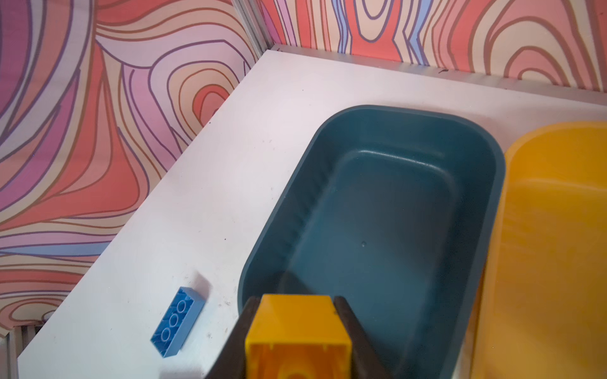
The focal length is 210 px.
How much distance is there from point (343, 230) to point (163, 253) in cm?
28.2

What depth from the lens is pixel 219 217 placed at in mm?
327

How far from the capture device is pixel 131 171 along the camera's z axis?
43.3cm

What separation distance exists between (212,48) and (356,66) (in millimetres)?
303

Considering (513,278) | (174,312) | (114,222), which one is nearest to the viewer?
(513,278)

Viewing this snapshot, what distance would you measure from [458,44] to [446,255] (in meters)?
0.27

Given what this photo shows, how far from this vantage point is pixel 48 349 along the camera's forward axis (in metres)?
0.34

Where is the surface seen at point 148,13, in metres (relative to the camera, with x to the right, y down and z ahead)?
(-0.237, -0.274, 0.354)

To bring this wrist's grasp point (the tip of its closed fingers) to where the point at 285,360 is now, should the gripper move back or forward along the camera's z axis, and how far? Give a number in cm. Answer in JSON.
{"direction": "back", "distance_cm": 3.1}

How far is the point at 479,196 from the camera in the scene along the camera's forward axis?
0.562 feet

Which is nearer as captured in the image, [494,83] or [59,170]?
[494,83]

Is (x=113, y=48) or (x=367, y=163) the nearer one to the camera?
(x=367, y=163)

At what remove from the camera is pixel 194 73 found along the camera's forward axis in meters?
0.44

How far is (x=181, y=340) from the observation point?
25.7 centimetres

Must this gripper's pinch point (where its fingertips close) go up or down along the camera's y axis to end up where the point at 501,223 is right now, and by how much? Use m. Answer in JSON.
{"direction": "up", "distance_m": 0.028}

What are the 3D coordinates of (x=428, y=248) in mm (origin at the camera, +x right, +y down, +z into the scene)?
(136, 55, 209)

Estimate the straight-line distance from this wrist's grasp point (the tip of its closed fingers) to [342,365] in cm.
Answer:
3.5

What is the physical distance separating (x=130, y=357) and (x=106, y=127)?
345 millimetres

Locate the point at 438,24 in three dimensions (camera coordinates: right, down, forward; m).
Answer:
(0.196, -0.206, 0.284)

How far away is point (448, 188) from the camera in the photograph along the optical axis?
221 mm

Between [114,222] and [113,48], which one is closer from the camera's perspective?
[113,48]

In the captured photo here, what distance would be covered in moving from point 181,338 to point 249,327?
249mm

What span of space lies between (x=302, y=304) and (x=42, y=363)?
1.679ft

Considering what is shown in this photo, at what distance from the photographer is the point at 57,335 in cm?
34.5

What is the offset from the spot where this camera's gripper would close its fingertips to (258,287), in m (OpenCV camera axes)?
(-0.032, 0.042, 0.119)

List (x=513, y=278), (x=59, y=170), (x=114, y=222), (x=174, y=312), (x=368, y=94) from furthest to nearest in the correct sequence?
(x=114, y=222), (x=59, y=170), (x=368, y=94), (x=174, y=312), (x=513, y=278)

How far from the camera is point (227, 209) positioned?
32.8 cm
